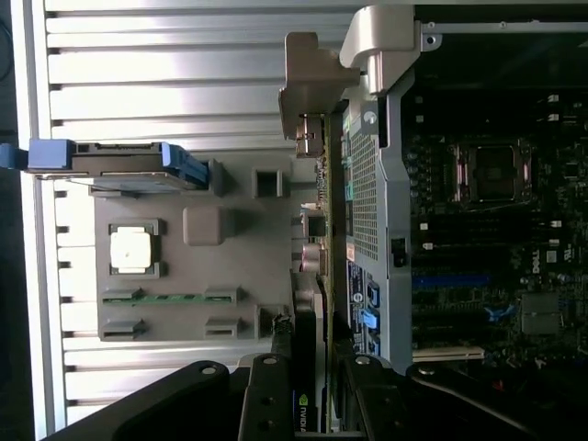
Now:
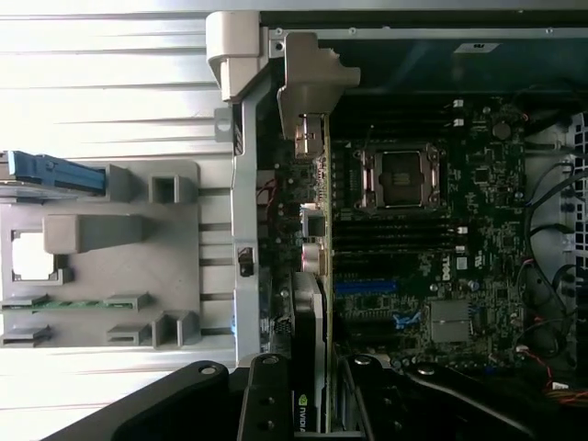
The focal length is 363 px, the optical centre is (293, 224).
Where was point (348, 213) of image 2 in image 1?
[442, 207]
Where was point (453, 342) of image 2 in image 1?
[542, 334]
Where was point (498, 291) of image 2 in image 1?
[586, 284]
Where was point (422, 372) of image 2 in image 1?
on the gripper
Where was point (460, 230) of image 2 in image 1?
[554, 223]
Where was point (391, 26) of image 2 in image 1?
[540, 19]
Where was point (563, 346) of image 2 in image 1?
out of view
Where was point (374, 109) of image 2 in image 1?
[468, 105]
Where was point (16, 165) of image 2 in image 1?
[171, 157]
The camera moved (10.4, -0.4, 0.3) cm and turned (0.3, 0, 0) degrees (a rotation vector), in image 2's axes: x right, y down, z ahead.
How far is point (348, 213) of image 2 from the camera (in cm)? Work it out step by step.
Same point in image 1: (442, 207)
Lens distortion: small
Corrected for the turn = (442, 207) rotated by (-0.3, 0, 0) degrees = (442, 209)
Disparity in x = 442 - 348 = 94 px
Pixels from centre = 442 - 293 = 149 px
Depth = (focal length * move right - pixels from centre * move ahead) / disparity = (363 * 10.4 - 149 * 0.3) / 94 = (3775.2 - 44.7) / 94 = 3730.5 / 94 = 39.7 cm
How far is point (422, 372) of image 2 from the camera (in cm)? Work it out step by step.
Same point in image 1: it moves with the camera, so can't triangulate
Depth by eye ~ 10.0 cm
